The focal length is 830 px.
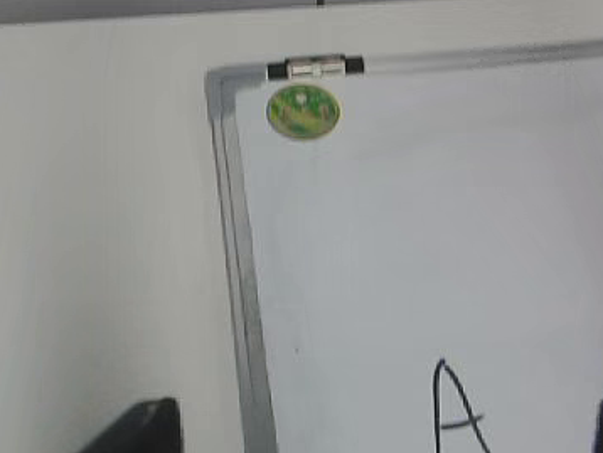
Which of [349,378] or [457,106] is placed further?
[457,106]

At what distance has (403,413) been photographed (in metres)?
0.51

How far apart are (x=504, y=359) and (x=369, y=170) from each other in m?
0.17

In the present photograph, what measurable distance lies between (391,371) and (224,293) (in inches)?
4.77

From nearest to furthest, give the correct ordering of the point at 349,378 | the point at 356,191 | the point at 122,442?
1. the point at 122,442
2. the point at 349,378
3. the point at 356,191

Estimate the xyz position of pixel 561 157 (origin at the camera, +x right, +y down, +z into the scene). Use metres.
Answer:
(0.194, -0.052, 0.608)

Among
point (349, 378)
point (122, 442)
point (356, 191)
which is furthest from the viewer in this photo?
point (356, 191)

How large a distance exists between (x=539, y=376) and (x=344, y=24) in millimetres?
319

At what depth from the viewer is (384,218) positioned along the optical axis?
0.58 meters

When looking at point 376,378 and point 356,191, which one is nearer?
point 376,378

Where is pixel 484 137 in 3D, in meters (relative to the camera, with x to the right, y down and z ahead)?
(0.137, -0.067, 0.616)

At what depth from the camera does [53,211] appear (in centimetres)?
58.2

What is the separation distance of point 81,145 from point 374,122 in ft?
0.70

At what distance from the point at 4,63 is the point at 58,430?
0.29 meters

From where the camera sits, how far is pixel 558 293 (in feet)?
1.82

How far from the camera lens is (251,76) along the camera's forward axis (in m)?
0.64

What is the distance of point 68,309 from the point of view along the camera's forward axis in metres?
0.55

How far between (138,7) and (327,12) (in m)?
0.17

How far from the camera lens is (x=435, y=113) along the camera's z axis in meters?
0.63

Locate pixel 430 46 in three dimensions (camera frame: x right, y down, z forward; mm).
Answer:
(103, -144, 658)

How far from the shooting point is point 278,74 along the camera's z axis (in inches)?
25.11

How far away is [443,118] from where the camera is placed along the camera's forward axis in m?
0.62

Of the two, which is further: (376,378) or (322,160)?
(322,160)
